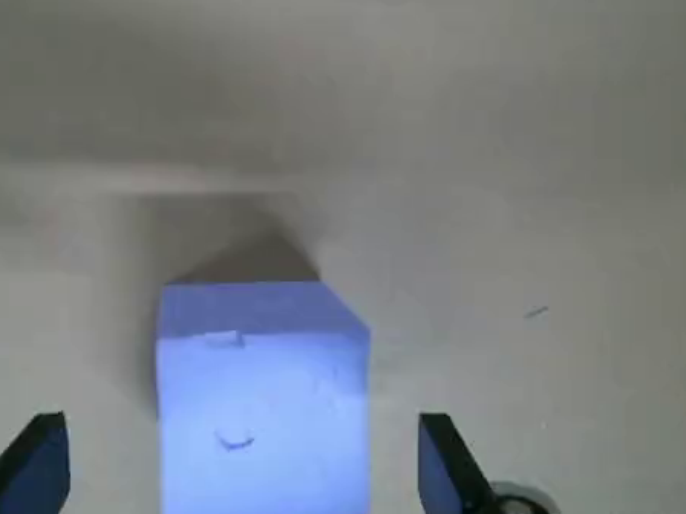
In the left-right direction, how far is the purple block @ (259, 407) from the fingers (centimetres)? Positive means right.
0.3
